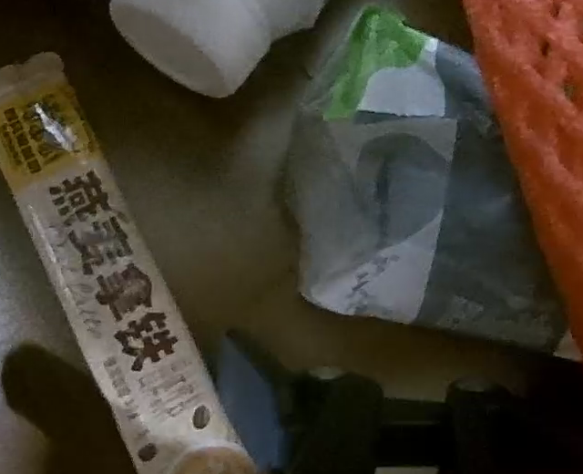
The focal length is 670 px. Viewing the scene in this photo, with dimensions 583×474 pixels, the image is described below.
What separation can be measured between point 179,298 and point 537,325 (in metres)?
0.095

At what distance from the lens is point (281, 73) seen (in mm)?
189

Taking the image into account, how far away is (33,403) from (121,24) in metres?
0.103

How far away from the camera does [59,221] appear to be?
165mm

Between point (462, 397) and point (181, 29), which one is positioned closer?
point (462, 397)

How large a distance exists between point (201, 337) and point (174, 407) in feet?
0.071

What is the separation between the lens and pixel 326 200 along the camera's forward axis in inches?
6.54

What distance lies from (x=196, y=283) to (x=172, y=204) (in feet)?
0.074

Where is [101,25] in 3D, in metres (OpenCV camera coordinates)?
(-0.054, -0.063, 0.185)

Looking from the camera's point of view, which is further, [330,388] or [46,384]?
[46,384]

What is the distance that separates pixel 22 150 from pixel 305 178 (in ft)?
0.245

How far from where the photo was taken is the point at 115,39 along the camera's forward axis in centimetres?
18.5

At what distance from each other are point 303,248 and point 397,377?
0.149 feet

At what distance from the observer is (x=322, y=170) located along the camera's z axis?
0.539ft

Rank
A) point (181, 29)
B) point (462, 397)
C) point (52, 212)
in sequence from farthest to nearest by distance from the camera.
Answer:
point (52, 212), point (181, 29), point (462, 397)

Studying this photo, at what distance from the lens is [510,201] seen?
0.510 ft

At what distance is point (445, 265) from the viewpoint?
0.532 ft

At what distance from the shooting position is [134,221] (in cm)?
17.0

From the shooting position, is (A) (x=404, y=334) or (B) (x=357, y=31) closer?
(B) (x=357, y=31)

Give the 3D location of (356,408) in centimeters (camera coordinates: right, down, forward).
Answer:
(1.0, 2.3, 9.1)

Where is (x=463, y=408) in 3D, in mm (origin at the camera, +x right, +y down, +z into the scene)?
(26, 24, 93)

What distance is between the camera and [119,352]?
0.162m

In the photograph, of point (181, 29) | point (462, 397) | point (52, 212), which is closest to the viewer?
point (462, 397)
